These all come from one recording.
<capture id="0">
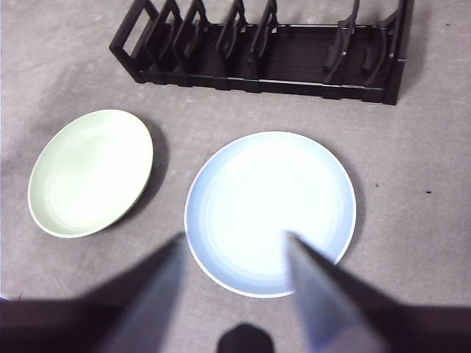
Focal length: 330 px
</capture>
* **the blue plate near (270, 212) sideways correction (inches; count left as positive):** -1.4
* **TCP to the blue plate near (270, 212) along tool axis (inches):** 9.7
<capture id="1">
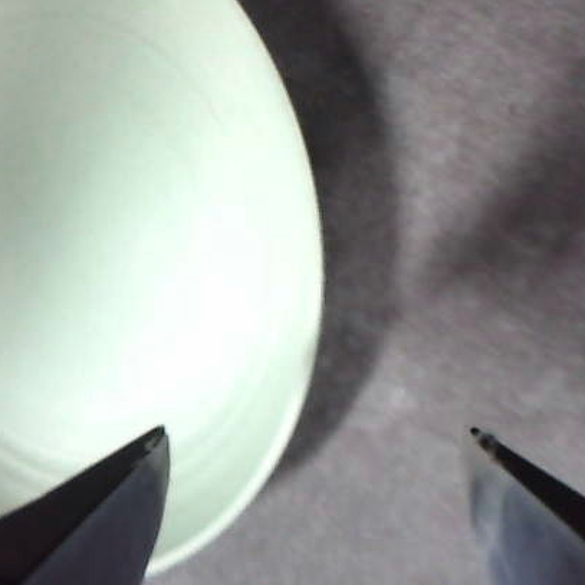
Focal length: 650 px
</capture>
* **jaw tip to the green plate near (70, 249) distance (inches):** 4.8
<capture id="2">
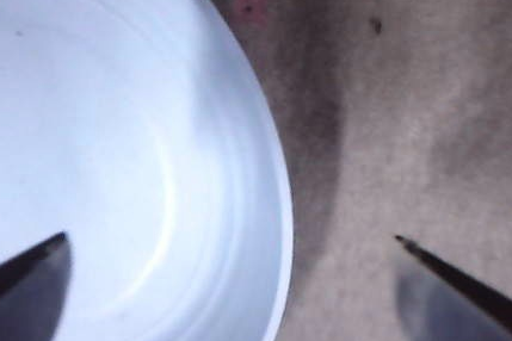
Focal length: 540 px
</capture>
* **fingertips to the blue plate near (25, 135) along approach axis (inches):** 2.7
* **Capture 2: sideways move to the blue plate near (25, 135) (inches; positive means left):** 3.0
